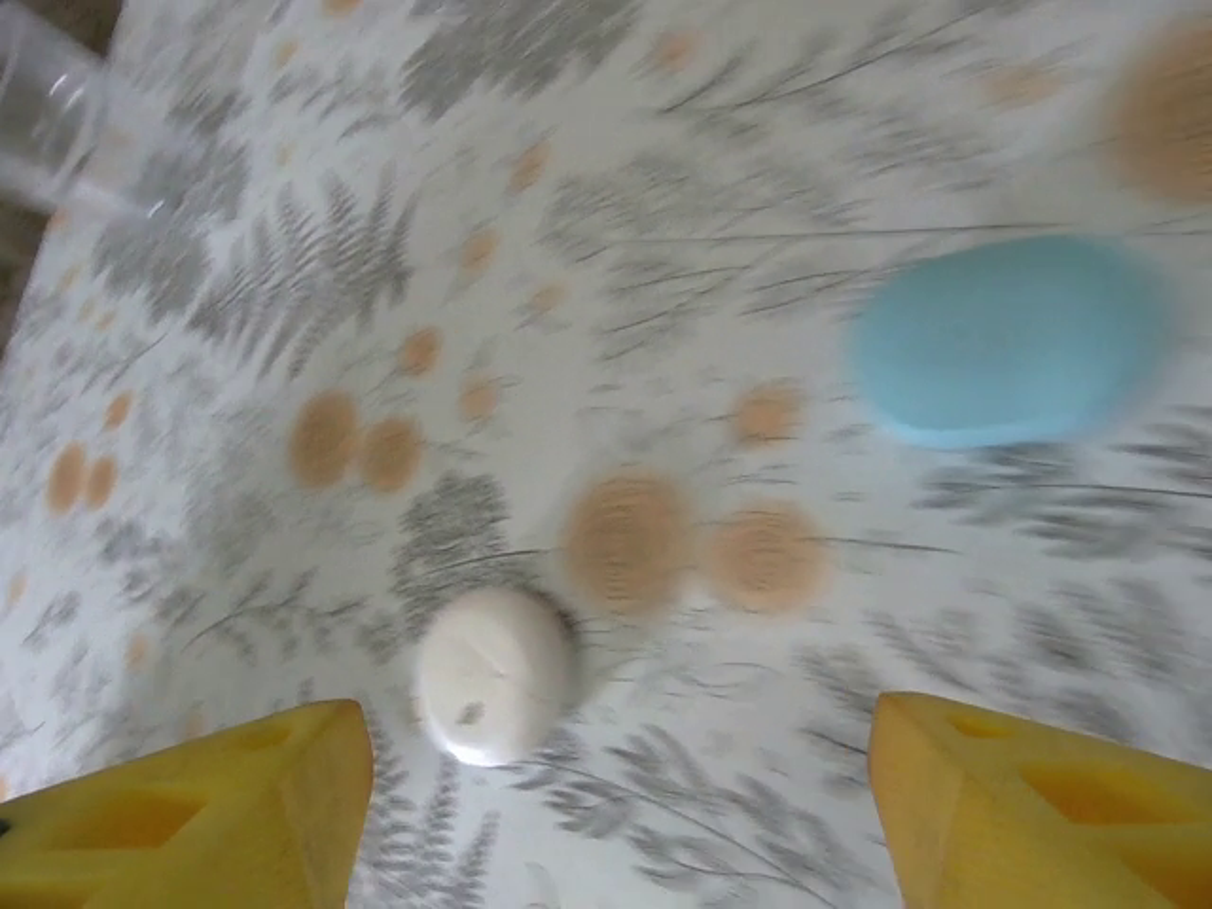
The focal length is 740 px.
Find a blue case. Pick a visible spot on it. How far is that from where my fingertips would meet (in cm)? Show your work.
Where the fingertips would meet: at (620, 735), depth: about 9.3 cm
Blue case: at (1008, 341), depth: about 14.7 cm
Ahead = object depth - fingertip depth = 14.7 - 9.3 = 5.4 cm
Right of the fingertips: about 7.8 cm
Down from the fingertips: about -5.8 cm
Distance = sqrt(ahead^2 + right^2 + down^2) = sqrt(5.4^2 + 7.8^2 + (-5.8)^2) = 11.1 cm
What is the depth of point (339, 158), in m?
0.33
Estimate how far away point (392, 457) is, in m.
0.27
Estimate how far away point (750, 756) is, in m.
0.18
